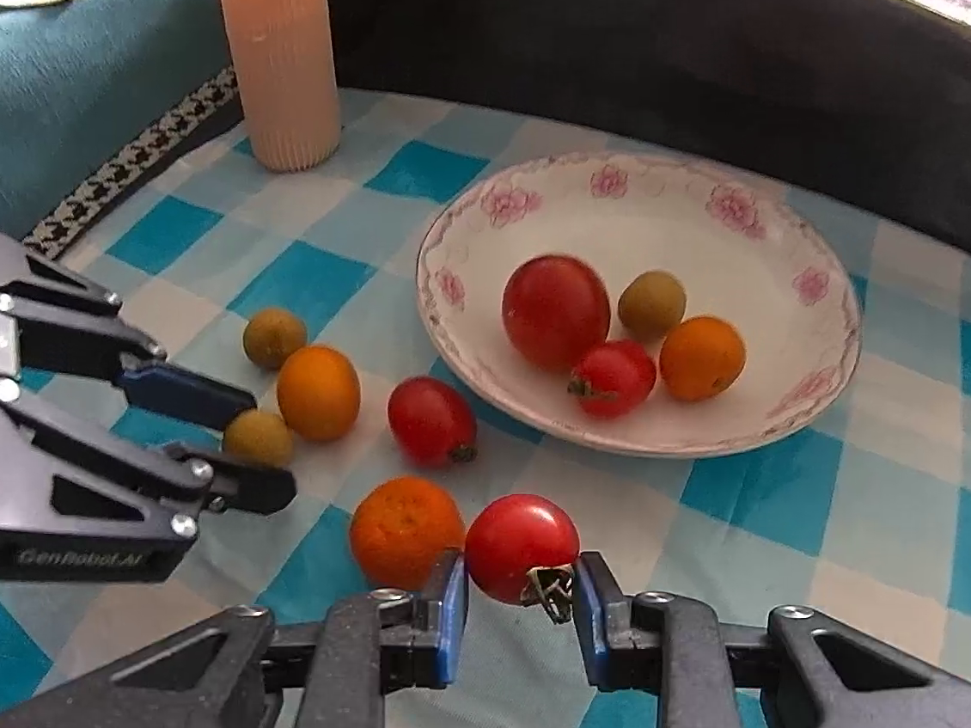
(1) Judging by the image, how wide do you think the red fruit seen at [433, 427] is, in inches? Just the number.
Solution: 1.2
(2) Tell me the distance between the plate seen at [753, 264] and the small brown-green round fruit seen at [652, 302]. [inches] Just the number.
Solution: 2.9
(3) How far do you reckon the red fruit seen at [433, 427] is from the blue-checked cloth seen at [953, 509], in inches? Just the number.
Solution: 8.2
